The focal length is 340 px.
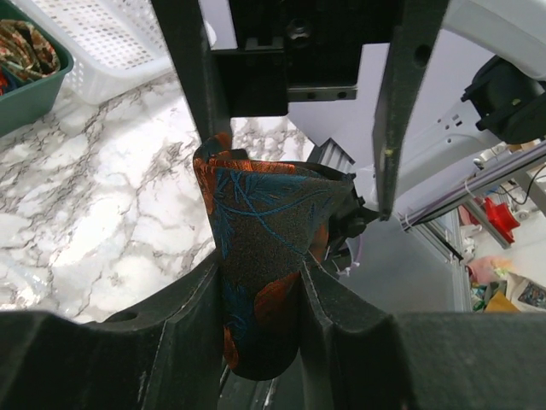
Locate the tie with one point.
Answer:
(256, 231)

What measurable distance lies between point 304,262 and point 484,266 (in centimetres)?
302.6

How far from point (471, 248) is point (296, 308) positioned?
10.997 ft

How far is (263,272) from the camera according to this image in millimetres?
107

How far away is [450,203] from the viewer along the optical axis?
0.810 meters

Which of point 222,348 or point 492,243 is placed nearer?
point 222,348

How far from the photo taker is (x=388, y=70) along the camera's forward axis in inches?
6.47

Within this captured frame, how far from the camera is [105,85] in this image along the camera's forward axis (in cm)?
42.2

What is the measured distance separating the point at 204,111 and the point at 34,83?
0.285 meters

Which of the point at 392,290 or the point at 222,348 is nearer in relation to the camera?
the point at 222,348

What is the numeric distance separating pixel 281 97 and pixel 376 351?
194mm

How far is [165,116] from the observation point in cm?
55.2

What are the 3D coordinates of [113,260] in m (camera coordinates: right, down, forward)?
(-0.192, 0.061, 0.392)

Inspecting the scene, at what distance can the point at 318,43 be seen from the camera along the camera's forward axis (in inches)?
7.21

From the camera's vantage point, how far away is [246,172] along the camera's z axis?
97 millimetres

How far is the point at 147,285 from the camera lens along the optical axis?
0.404 metres

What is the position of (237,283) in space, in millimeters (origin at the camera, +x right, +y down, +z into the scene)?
(-12, 24, 109)

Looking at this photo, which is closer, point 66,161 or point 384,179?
point 384,179
